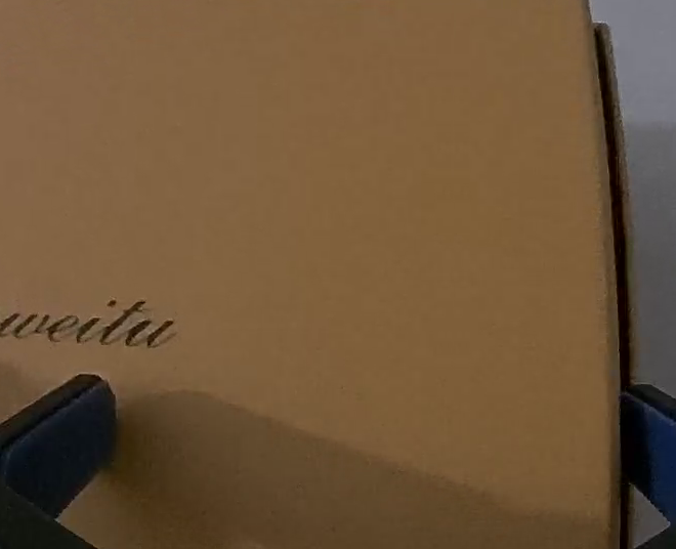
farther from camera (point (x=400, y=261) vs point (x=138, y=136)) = point (x=138, y=136)
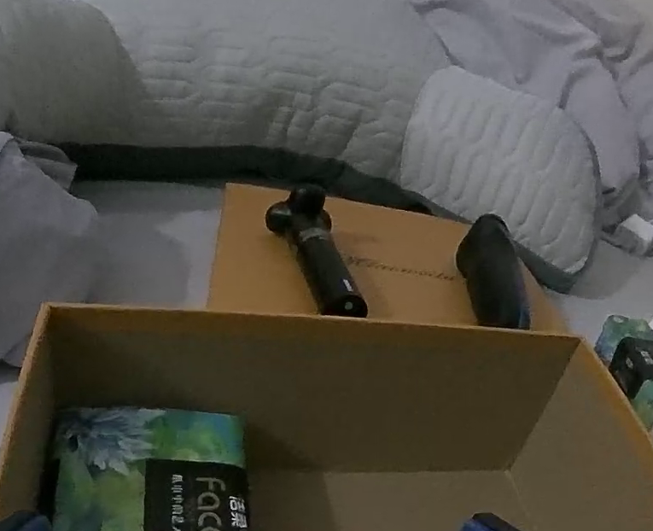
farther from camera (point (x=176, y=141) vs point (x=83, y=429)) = point (x=176, y=141)
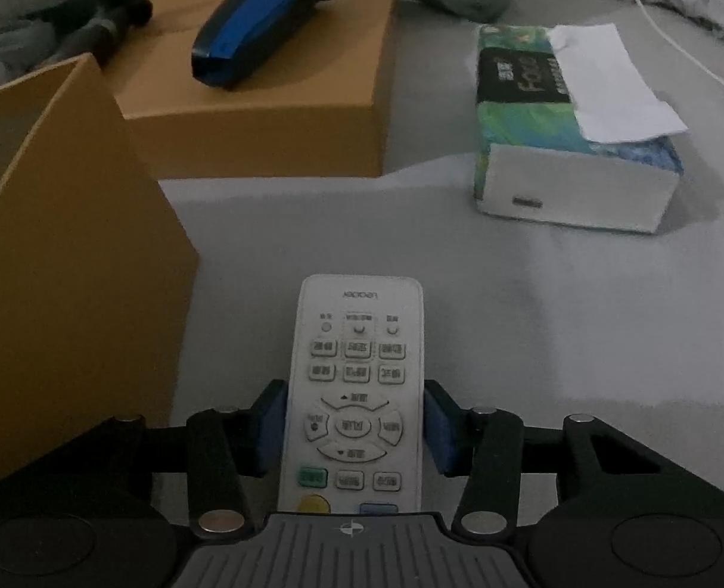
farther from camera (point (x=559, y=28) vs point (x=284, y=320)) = point (x=559, y=28)
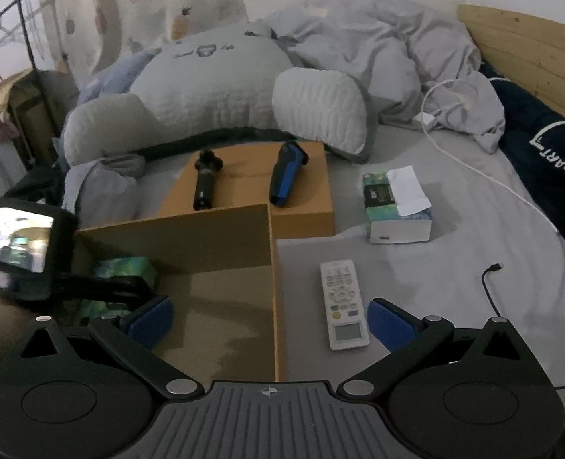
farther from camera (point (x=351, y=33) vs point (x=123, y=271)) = point (x=351, y=33)
